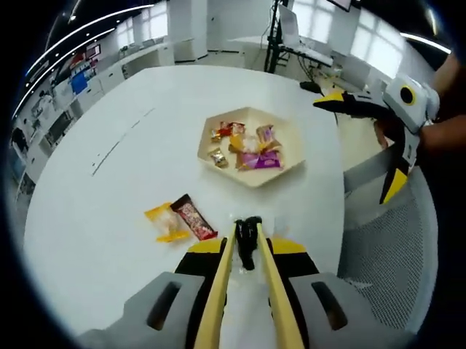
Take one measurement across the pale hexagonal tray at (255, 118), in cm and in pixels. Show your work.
Physical span ≈ 20.5 cm
Opposite edges: (204, 127), (297, 164)
Span in the image = √((297 − 204)² + (164 − 127)²) = 100 px
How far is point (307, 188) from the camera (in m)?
0.272
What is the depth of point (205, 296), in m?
0.050
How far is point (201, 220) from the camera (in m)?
0.216
